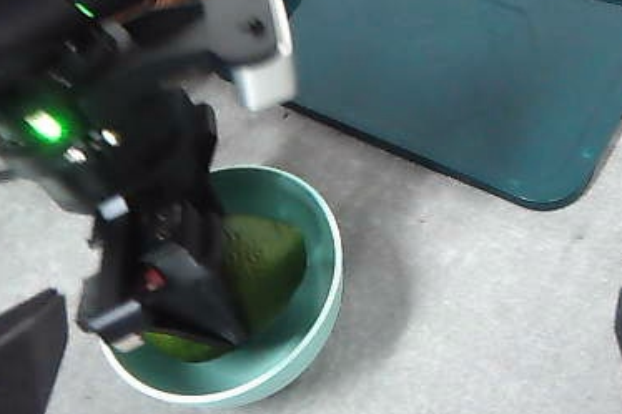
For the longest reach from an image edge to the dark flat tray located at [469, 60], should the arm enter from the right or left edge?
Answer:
Left
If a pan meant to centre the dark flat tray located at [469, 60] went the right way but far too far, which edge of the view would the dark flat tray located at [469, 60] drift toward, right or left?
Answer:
Left
